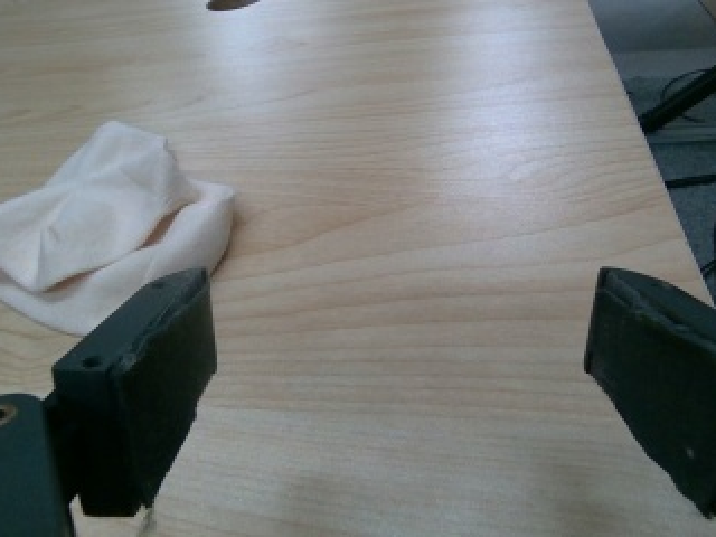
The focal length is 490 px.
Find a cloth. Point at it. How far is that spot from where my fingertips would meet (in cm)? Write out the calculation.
Where the fingertips would meet: at (400, 296), depth ≈ 11.2 cm
Cloth: at (124, 222), depth ≈ 18.1 cm
Ahead = object depth - fingertip depth = 18.1 - 11.2 = 6.9 cm
Right of the fingertips ≈ -9.7 cm
Down from the fingertips ≈ -2.3 cm
Total distance = sqrt(ahead^2 + right^2 + down^2) = sqrt(6.9^2 + (-9.7)^2 + (-2.3)^2) = 12.1 cm
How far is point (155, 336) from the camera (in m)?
0.07
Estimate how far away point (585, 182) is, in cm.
17.9
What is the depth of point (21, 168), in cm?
24.8
